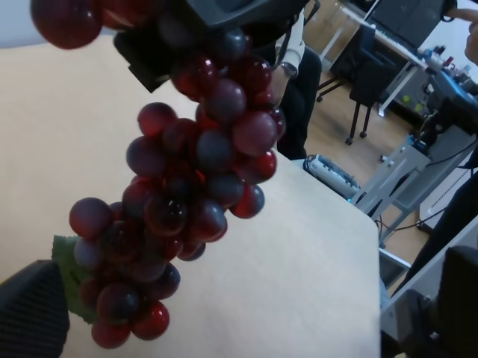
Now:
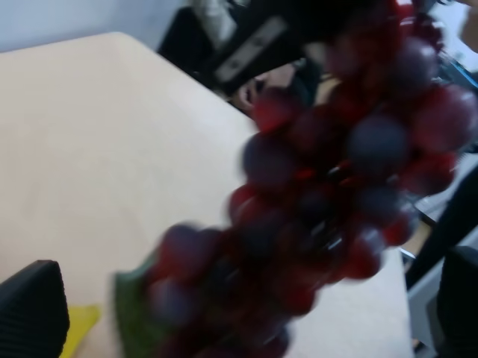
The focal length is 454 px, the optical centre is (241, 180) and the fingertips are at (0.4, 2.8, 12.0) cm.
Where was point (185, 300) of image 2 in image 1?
[92, 251]
